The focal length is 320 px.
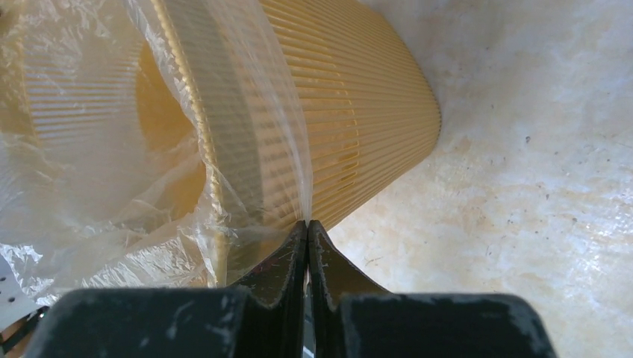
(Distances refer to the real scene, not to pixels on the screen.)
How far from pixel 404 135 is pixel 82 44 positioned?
0.855ft

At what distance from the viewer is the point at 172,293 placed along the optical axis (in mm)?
34

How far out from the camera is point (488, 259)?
0.343 meters

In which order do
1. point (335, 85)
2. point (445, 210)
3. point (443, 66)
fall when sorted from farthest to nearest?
point (445, 210) → point (443, 66) → point (335, 85)

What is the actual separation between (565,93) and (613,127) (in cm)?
4.5

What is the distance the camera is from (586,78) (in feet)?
0.875

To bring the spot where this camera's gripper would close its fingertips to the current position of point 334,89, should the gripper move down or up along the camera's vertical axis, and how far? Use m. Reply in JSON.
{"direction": "up", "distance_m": 0.072}

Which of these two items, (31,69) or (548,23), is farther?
(548,23)

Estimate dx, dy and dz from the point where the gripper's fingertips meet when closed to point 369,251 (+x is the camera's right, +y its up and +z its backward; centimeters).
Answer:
(7.5, -7.4, -28.3)

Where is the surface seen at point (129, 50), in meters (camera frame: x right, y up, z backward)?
(-0.155, 0.109, -0.265)

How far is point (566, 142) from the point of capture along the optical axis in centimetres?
28.3

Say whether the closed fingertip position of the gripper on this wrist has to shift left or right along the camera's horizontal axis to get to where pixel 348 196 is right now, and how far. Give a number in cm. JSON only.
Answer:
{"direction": "right", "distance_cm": 2.3}

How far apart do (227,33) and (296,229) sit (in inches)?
3.11

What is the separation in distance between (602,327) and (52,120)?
51.4 cm

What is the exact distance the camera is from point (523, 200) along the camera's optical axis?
1.025 ft

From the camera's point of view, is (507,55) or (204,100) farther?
(507,55)

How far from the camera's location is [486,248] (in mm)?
342

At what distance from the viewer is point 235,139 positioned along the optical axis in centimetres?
11.7

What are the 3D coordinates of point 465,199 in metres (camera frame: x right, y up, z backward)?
(0.159, -0.020, -0.345)

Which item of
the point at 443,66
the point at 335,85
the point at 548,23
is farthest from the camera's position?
the point at 443,66

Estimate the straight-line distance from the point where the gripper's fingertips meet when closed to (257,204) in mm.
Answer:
32

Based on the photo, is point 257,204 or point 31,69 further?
point 31,69

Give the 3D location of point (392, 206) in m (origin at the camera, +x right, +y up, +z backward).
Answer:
(0.093, -0.032, -0.399)

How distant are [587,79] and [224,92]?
30.4 cm

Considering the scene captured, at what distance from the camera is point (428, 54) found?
336 millimetres

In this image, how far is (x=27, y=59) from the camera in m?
0.236

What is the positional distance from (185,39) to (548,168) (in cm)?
32.1
